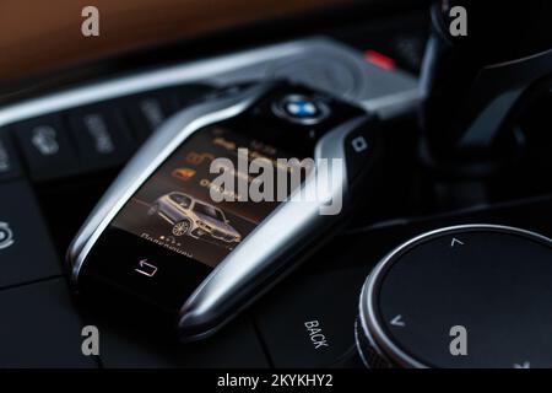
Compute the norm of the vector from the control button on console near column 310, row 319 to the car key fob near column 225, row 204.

around 38mm

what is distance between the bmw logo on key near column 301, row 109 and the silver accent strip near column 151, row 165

around 47mm

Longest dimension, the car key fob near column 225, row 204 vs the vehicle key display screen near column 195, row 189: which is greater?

the car key fob

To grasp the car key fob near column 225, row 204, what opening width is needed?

around 51mm

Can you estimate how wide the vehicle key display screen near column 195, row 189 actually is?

around 30mm

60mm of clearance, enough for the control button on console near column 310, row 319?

yes

